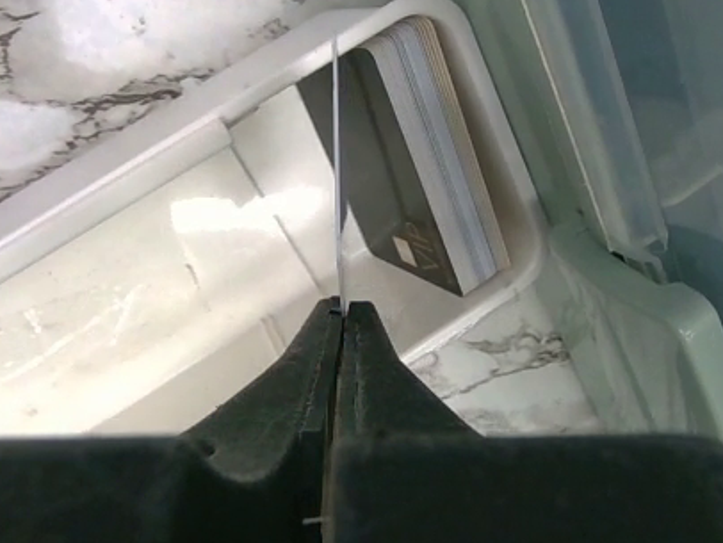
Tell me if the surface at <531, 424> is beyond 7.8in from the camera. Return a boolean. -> True
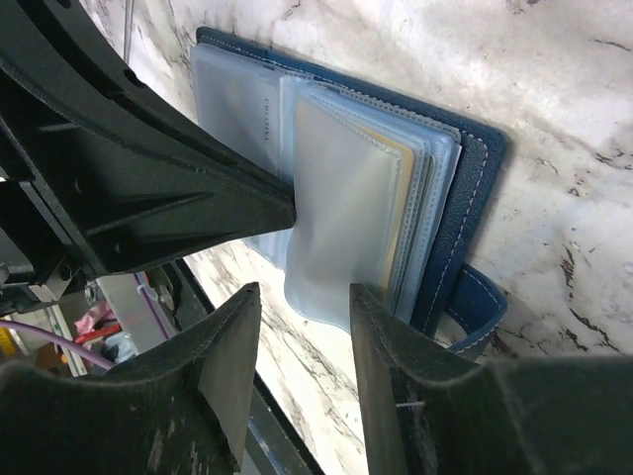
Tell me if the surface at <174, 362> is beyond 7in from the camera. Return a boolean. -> False
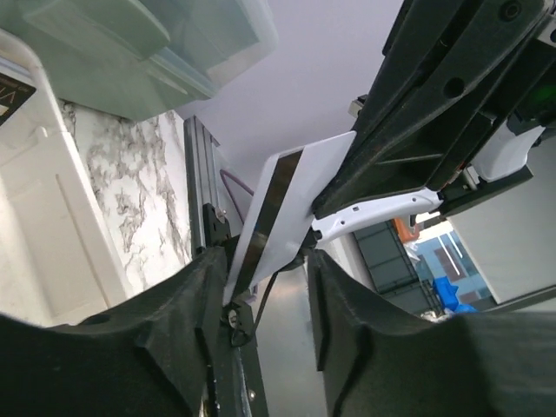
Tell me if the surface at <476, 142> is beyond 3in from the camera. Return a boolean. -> True
